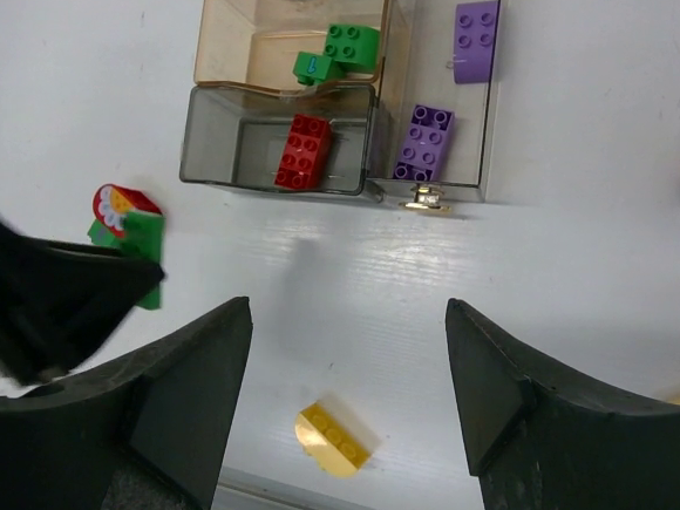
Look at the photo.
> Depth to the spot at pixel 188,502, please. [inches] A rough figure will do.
The camera is 4 inches from the spot at pixel 188,502.
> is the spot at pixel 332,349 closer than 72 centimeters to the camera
Yes
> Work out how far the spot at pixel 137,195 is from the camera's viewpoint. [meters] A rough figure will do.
The spot at pixel 137,195 sits about 0.46 meters away.
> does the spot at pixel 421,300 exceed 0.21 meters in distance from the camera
Yes
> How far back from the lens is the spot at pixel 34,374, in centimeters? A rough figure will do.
About 24 centimeters.
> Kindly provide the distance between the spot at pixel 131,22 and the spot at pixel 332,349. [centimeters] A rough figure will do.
Estimated: 41 centimeters.
